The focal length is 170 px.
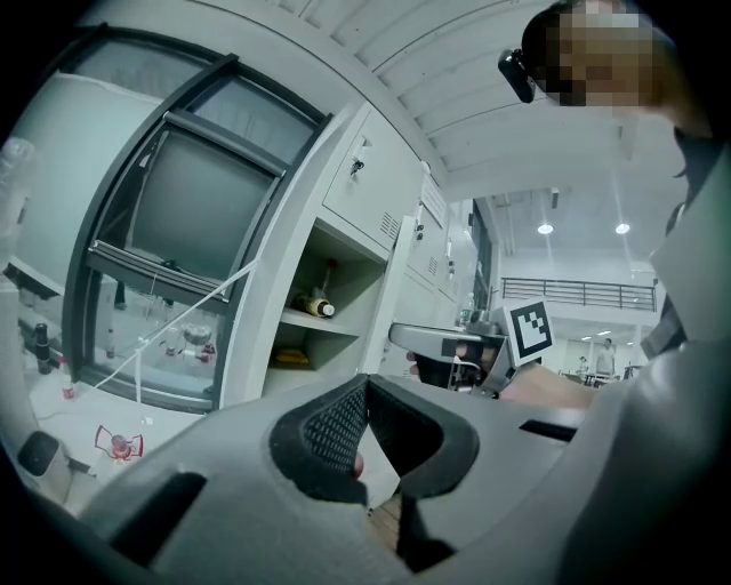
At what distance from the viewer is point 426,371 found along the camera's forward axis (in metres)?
0.22

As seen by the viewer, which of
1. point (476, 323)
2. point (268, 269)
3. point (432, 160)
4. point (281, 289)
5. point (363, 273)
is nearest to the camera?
point (476, 323)

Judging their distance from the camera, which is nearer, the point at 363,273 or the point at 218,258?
the point at 363,273

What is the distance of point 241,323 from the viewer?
0.50 metres

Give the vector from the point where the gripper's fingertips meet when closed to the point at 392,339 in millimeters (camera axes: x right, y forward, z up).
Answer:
(24, 94, -8)

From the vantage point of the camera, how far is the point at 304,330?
73.9 cm

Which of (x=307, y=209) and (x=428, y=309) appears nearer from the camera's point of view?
(x=307, y=209)

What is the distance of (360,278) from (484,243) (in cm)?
548.1

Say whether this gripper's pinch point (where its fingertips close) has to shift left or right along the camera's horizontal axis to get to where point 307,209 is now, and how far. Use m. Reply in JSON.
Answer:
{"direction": "left", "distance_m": 0.125}

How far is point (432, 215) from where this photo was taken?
0.65 metres

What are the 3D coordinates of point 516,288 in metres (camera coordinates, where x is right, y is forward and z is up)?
(5.289, 4.919, 0.050)

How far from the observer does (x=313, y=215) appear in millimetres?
330

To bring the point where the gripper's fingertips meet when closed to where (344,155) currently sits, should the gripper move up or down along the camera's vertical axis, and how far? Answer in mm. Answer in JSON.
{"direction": "up", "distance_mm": 387}

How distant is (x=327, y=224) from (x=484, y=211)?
5366mm

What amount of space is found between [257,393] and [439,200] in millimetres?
911

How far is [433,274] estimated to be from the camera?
67.8 centimetres

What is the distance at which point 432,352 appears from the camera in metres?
0.17

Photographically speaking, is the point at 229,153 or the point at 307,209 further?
the point at 229,153

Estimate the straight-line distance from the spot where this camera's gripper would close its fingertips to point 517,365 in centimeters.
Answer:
14.6

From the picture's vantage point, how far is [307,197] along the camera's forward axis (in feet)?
1.08

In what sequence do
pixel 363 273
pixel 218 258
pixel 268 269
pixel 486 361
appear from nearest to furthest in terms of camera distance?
pixel 486 361 → pixel 268 269 → pixel 363 273 → pixel 218 258

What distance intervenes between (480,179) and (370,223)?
5.481 feet

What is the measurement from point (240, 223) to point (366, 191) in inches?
31.96

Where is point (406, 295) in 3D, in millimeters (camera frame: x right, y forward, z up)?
(132, 557, -18)

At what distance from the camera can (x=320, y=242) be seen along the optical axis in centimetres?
49.5

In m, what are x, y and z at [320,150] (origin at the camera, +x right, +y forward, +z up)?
(-0.170, 0.530, 0.523)

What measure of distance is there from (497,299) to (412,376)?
20.713ft
